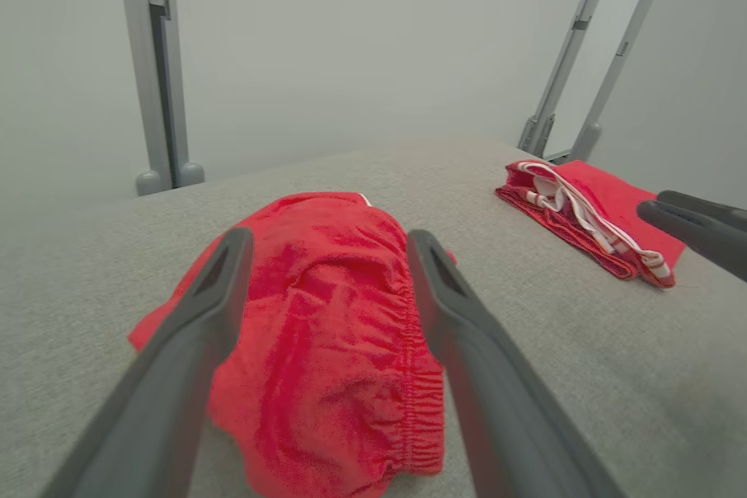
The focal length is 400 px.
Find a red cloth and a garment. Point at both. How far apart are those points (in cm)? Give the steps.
Red cloth: at (326, 403), depth ≈ 15.3 cm
Garment: at (575, 197), depth ≈ 38.4 cm
Gap across the image ≈ 24.7 cm
Depth gap = 38.4 - 15.3 = 23.1 cm
Distance = sqrt(gap across the image^2 + depth gap^2) = sqrt(24.7^2 + 23.1^2) = 33.8 cm
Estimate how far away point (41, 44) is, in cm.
48.3
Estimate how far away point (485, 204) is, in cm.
42.0
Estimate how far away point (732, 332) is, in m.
0.31
